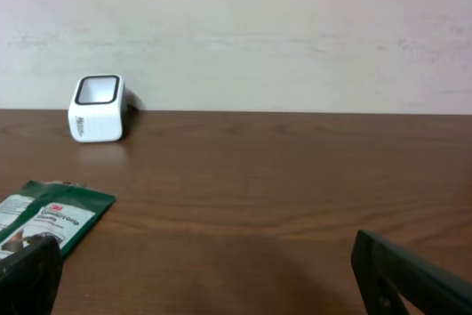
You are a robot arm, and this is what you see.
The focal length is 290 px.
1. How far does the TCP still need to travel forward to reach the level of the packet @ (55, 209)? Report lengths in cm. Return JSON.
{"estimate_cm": 20.0}
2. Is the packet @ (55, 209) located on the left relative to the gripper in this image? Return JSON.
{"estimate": true}
